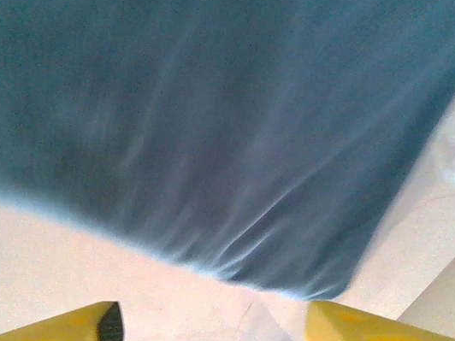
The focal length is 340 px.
> How far from the tips of my gripper is the shirt at pixel (189, 132) in millimetres? Use a full sentence.
The shirt at pixel (189, 132) is located 70 mm from the end effector's fingertips.
